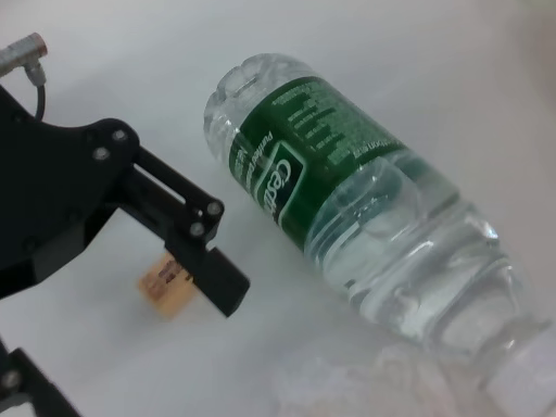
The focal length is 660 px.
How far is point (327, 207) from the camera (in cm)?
24.3
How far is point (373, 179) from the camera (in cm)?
23.8
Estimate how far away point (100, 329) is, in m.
0.311
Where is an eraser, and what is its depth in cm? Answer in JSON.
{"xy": [166, 283], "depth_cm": 29.8}
